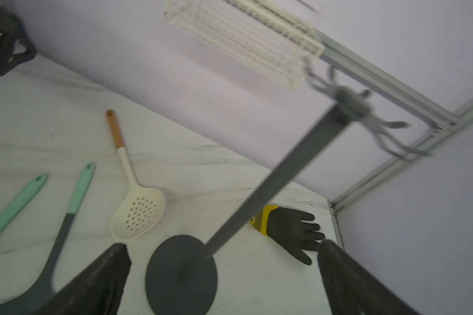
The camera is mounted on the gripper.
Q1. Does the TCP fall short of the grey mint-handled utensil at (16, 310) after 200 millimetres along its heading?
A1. no

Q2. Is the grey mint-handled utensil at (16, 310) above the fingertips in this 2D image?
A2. no

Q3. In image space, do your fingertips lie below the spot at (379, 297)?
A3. no

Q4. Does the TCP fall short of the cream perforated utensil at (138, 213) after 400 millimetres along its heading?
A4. no

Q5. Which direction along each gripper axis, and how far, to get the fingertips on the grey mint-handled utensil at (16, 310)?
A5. 282 millimetres to the left, 235 millimetres down and 85 millimetres forward

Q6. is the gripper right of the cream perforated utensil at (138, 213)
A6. yes

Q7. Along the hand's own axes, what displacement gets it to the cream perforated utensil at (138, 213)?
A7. 174 millimetres to the left, 234 millimetres down and 248 millimetres forward

